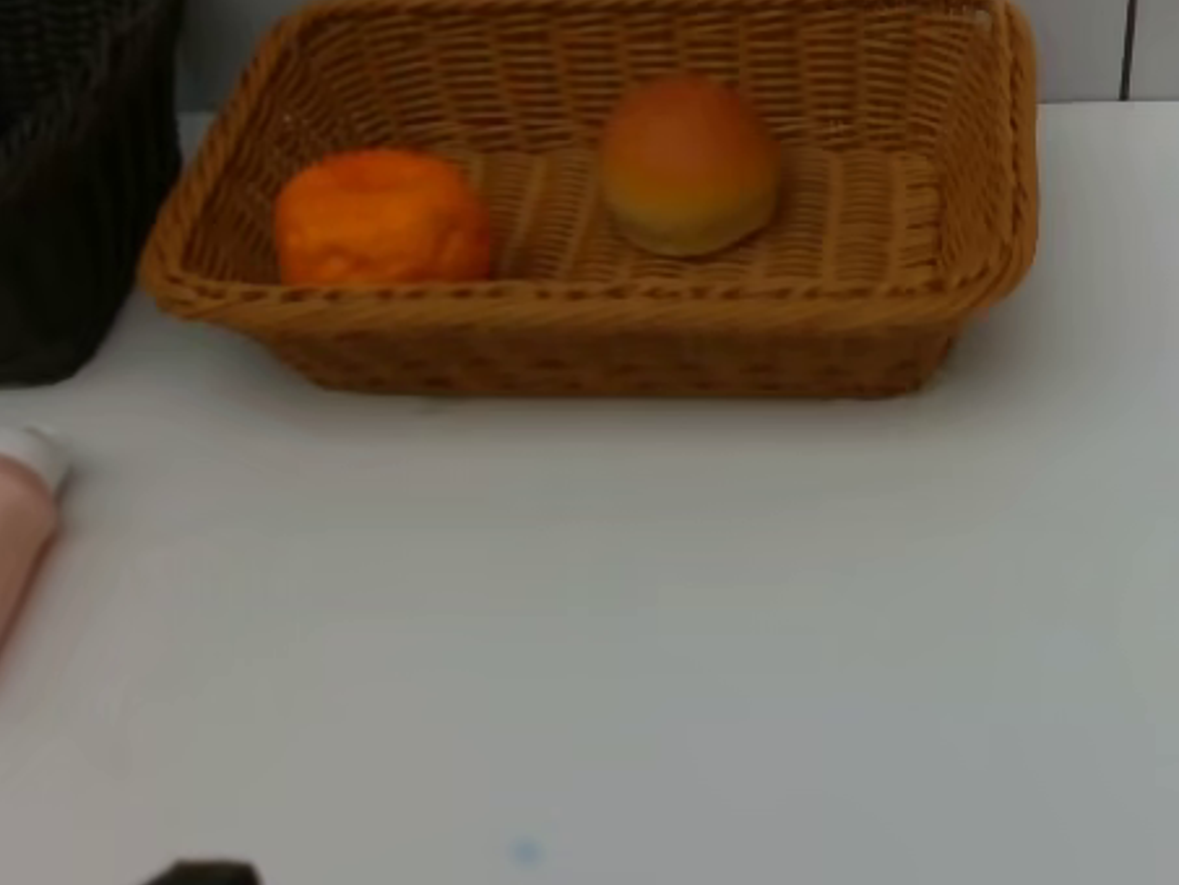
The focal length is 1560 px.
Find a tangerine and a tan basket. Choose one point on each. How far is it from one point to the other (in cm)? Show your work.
Tangerine: at (381, 217), depth ~ 51.6 cm
Tan basket: at (589, 344), depth ~ 51.1 cm
Gap in the image plane ~ 8.0 cm
Depth gap = 51.6 - 51.1 = 0.5 cm
Straight-line distance = sqrt(gap in the image plane**2 + depth gap**2) = sqrt(8.0**2 + 0.5**2) = 8.0 cm
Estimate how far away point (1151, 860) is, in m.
0.41
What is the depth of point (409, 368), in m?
0.53
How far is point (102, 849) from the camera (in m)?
0.44
